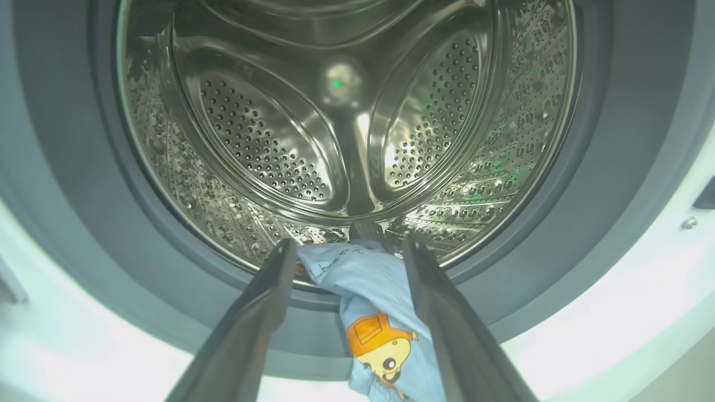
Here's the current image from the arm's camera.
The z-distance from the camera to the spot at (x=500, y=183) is 406 millimeters.
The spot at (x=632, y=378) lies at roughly 237 millimeters from the camera.
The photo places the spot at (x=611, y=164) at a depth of 153 millimeters.
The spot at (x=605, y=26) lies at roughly 134 millimeters from the camera.
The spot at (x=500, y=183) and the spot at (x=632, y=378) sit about 263 millimeters from each other.
